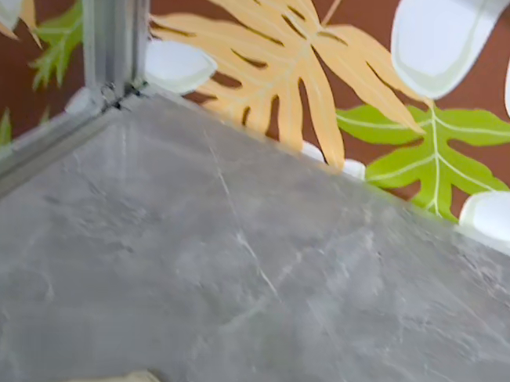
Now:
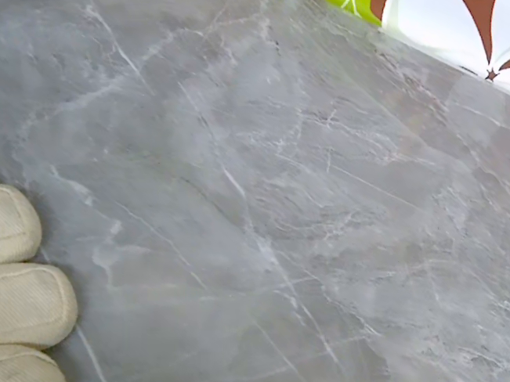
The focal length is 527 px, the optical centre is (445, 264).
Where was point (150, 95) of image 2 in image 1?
[285, 313]
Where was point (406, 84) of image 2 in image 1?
[485, 283]
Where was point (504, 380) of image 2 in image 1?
out of view
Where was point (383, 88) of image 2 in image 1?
[466, 289]
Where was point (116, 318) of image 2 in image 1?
out of view
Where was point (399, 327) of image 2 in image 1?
out of view
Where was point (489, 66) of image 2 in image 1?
out of view
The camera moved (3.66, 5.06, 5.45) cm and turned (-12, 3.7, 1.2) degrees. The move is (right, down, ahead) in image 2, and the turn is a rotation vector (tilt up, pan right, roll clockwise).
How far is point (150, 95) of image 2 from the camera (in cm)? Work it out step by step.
Match in image 1: (285, 313)
Lens distortion: small, but non-square pixels can throw off triangulation
Estimated depth ~ 31.2 cm
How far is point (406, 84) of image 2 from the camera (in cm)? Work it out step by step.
Match in image 1: (485, 283)
Lens distortion: small, but non-square pixels can throw off triangulation
Estimated depth ~ 42.7 cm
